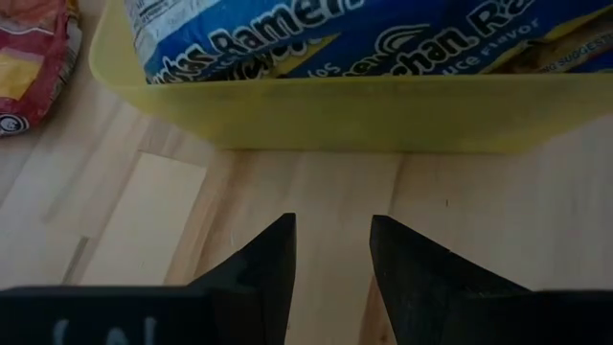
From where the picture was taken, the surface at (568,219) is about 12.6cm away.
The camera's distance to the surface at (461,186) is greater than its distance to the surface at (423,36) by 5.4cm.
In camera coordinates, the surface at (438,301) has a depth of 6.2cm.
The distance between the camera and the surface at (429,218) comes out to 13.3cm.
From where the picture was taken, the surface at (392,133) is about 12.2cm away.
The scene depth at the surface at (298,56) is 9.1cm.
